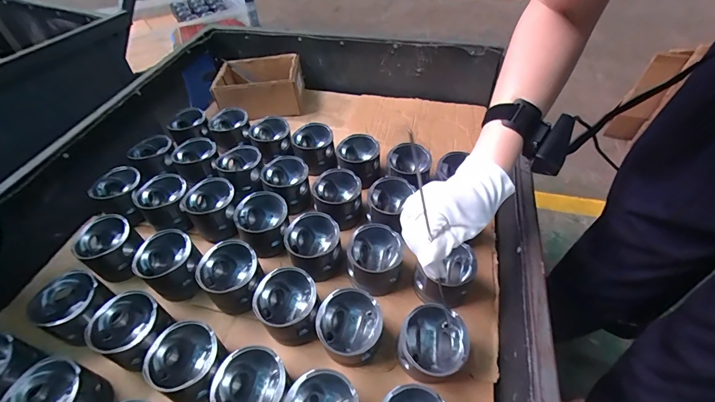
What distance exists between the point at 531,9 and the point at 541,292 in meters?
0.319

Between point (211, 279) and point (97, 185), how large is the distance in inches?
11.91

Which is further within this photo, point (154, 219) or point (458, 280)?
point (154, 219)

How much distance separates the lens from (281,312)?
505mm

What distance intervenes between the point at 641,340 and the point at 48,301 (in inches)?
39.10

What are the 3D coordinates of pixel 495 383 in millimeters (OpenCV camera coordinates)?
(186, 247, 478)

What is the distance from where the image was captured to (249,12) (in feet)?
5.591

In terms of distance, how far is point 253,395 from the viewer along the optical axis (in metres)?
0.440

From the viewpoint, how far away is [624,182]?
0.529 m

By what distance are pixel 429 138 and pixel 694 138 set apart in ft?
1.458

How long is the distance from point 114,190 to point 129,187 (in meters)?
0.045

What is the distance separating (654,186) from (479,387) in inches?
14.04

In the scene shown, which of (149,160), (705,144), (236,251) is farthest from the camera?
(149,160)

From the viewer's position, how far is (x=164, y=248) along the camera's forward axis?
1.819ft

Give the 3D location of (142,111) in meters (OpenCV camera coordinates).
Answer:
(-0.459, -0.192, 0.756)

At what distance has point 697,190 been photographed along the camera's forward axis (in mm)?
432

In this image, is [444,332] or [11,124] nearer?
[444,332]

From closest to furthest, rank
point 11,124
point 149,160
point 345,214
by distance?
point 345,214 < point 149,160 < point 11,124

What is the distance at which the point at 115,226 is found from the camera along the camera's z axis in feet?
1.966

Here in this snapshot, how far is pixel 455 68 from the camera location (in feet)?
2.697

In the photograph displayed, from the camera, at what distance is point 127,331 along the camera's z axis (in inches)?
19.26

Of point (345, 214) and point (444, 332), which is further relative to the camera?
point (345, 214)

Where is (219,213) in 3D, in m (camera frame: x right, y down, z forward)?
(-0.226, 0.020, 0.580)
